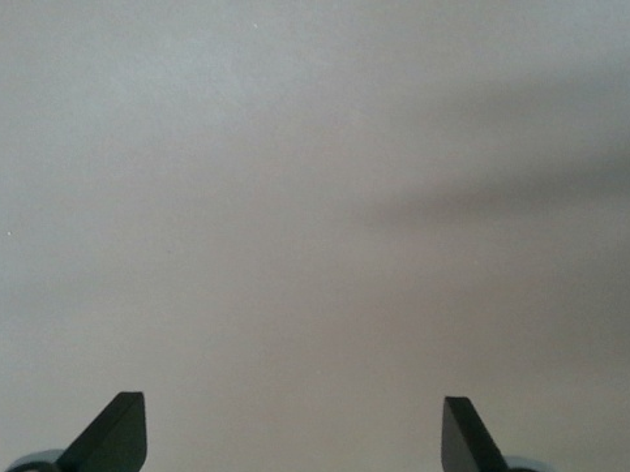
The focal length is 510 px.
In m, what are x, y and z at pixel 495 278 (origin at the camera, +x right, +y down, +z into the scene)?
(0.203, 0.048, 0.566)

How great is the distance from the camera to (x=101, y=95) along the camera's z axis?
0.546 meters

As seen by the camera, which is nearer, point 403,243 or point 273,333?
point 403,243

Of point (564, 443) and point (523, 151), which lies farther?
point (564, 443)

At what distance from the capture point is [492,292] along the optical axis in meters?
0.571

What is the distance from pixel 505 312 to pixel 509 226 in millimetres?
103

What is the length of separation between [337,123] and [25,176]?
1.187 feet

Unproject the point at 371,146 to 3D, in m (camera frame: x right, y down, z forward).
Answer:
(0.060, -0.095, 0.535)

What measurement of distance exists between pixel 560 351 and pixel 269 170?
15.65 inches

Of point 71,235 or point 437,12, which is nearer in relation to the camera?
point 437,12

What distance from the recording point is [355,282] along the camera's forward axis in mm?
583

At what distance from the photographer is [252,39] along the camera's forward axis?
1.689 feet

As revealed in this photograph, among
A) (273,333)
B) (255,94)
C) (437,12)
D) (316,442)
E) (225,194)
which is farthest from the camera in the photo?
(316,442)

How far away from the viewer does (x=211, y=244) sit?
58.5 cm

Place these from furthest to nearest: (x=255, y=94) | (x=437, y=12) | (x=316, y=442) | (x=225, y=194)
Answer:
(x=316, y=442)
(x=225, y=194)
(x=255, y=94)
(x=437, y=12)

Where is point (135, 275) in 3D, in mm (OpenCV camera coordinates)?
(-214, 47, 606)

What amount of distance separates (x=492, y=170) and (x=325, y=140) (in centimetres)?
18.0

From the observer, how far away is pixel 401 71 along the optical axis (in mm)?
510

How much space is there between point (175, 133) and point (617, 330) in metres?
0.546

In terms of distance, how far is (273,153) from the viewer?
21.56 inches

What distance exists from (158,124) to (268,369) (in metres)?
0.317

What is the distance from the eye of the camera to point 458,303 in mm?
578

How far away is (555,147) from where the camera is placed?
0.518m
